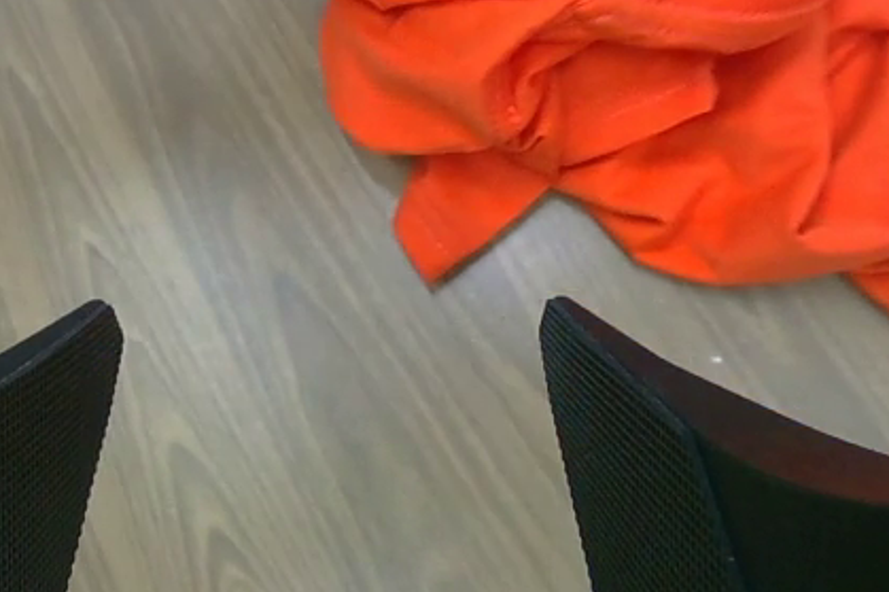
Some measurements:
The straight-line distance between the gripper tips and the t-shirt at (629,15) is 16 centimeters.
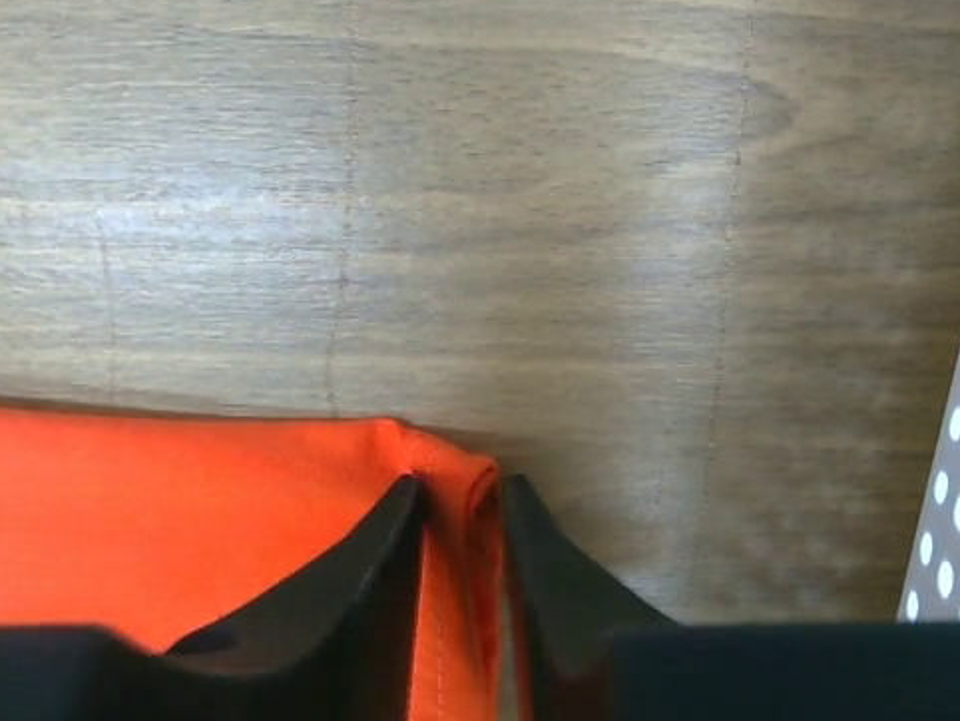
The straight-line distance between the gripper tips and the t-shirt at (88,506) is 8 centimeters.
